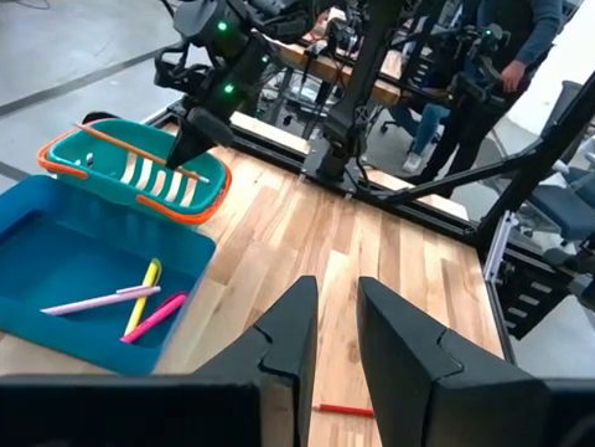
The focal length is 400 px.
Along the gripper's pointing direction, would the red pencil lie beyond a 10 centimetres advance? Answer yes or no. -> Yes
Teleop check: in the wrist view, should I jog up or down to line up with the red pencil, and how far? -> That's 30.8 centimetres down, gripper frame.
